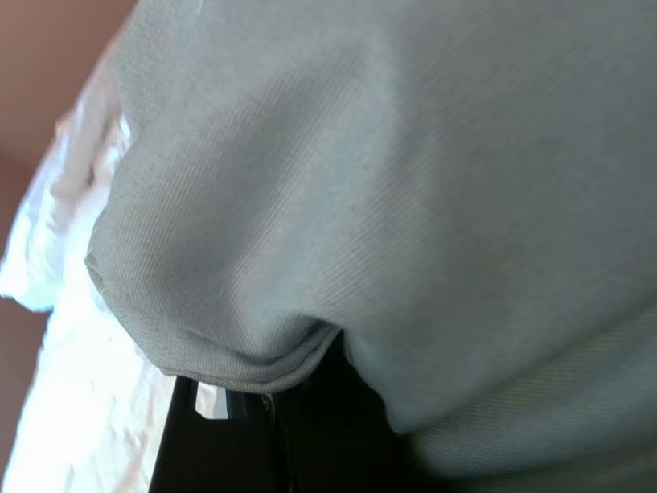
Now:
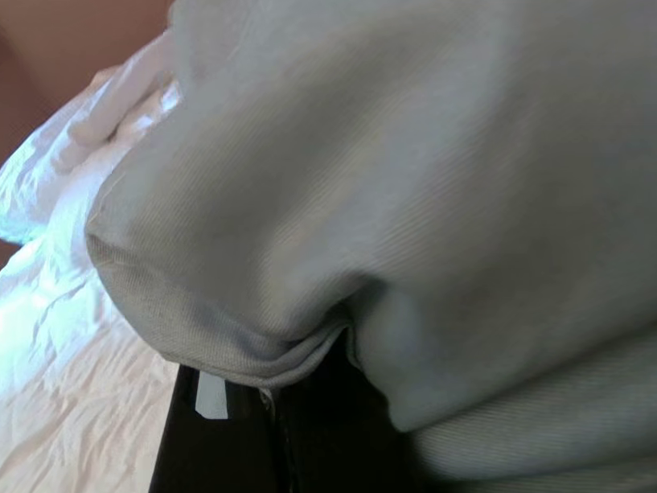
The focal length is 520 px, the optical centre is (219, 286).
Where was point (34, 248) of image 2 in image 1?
[63, 307]
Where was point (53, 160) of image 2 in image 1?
[48, 223]
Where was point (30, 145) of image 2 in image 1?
[24, 217]
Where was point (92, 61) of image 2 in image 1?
[50, 114]
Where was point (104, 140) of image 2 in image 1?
[84, 186]
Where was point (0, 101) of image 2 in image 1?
out of view
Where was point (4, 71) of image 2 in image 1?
out of view
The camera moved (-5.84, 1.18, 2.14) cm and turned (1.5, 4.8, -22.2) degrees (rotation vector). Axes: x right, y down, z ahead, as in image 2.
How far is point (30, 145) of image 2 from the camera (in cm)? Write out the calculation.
In image 1: (24, 217)
Lens distortion: small
Without the rotation = (24, 217) rotated by (-1.5, -4.8, 22.2) degrees = (15, 150)
Shift in x = 15 - 30 = -15 px
Pixels from centre = 15 - 219 = -204 px
Depth = (focal length × move right - pixels from centre × move ahead) / shift = (520 × (-5.84) - (-204) × 2.14) / (-15) = (-3036.8 - (-436.56)) / (-15) = -2600.24 / (-15) = 173.3 cm
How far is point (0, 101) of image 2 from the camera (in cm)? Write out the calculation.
In image 1: out of view, so can't triangulate
Depth by eye ≈ 279.4 cm
